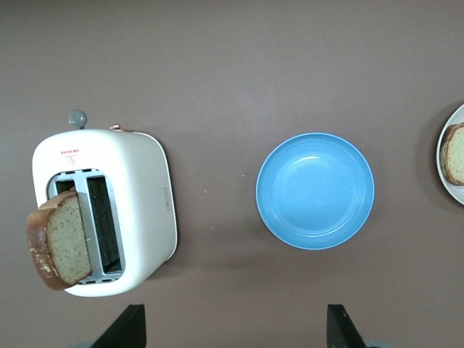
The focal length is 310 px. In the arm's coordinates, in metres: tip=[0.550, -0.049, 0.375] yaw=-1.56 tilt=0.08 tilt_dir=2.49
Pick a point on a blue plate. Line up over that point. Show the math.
Blue plate: at (315, 186)
Where the gripper would land: (261, 197)
Error right in the image ~ 0.092 m
Error up in the image ~ 0.016 m
Image right, in the arm's axes = (cos(yaw), sin(yaw)) = (cos(-1.56), sin(-1.56)) = (0.011, -1.000)
Image up, in the arm's axes = (-sin(yaw), cos(yaw)) = (1.000, 0.011)
Move = error right * image right + error up * image up = 0.092 * (0.011, -1.000) + 0.016 * (1.000, 0.011) = (0.017, -0.092) m
Target = tip + move = (0.550, -0.049) + (0.017, -0.092) = (0.567, -0.141) m
Length of the move = sqrt(0.017**2 + (-0.092)**2) = 0.094 m
Lined up already (within 0.02 m)? 0.094 >= 0.02, so no
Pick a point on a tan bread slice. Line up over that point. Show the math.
Tan bread slice: at (56, 230)
Where the gripper would land: (261, 197)
Error right in the image ~ -0.225 m
Error up in the image ~ -0.003 m
Image right, in the arm's axes = (cos(yaw), sin(yaw)) = (cos(-1.56), sin(-1.56)) = (0.011, -1.000)
Image up, in the arm's axes = (-sin(yaw), cos(yaw)) = (1.000, 0.011)
Move = error right * image right + error up * image up = -0.225 * (0.011, -1.000) + (-0.003) * (1.000, 0.011) = (-0.005, 0.225) m
Target = tip + move = (0.550, -0.049) + (-0.005, 0.225) = (0.545, 0.176) m
Length of the move = sqrt((-0.005)**2 + 0.225**2) = 0.225 m
Lined up already (within 0.02 m)? 0.225 >= 0.02, so no
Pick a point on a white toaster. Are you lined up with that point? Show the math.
White toaster: at (117, 170)
Where the gripper would land: (261, 197)
Error right in the image ~ -0.177 m
Error up in the image ~ 0.061 m
Image right, in the arm's axes = (cos(yaw), sin(yaw)) = (cos(-1.56), sin(-1.56)) = (0.011, -1.000)
Image up, in the arm's axes = (-sin(yaw), cos(yaw)) = (1.000, 0.011)
Move = error right * image right + error up * image up = -0.177 * (0.011, -1.000) + 0.061 * (1.000, 0.011) = (0.059, 0.178) m
Target = tip + move = (0.550, -0.049) + (0.059, 0.178) = (0.609, 0.129) m
Length of the move = sqrt(0.059**2 + 0.178**2) = 0.188 m
Lined up (within 0.02 m)? 0.188 >= 0.02, so no
